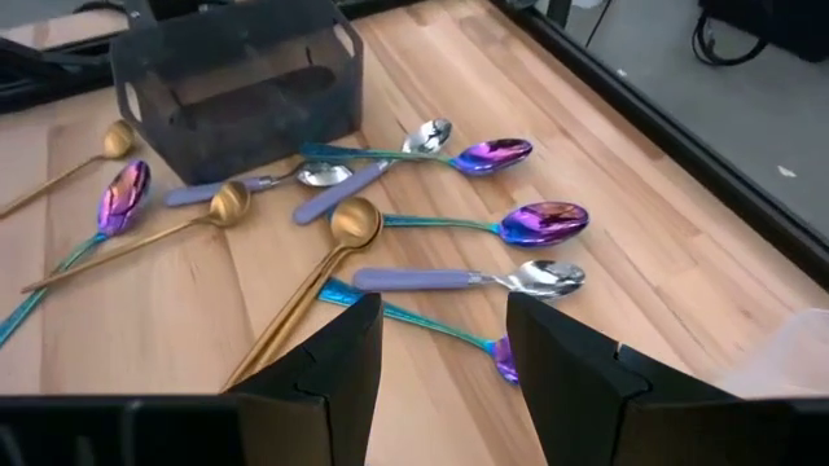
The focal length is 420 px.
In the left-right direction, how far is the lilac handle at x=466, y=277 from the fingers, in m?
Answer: right by 0.030 m
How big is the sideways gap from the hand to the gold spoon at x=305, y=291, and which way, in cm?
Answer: left by 9.2 cm
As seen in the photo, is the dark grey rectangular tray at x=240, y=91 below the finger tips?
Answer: no
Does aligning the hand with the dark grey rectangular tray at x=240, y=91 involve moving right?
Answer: no
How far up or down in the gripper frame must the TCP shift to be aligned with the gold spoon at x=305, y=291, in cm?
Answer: down by 9.6 cm
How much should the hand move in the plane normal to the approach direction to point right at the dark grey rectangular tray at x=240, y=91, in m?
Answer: left by 0.193 m, then up by 0.043 m
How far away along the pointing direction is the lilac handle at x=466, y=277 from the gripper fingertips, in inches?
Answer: 7.5 in
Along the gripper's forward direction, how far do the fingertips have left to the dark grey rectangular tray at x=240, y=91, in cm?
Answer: 37.0 cm
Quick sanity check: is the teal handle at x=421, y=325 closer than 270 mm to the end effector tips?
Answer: yes
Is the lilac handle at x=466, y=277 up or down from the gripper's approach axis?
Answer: down
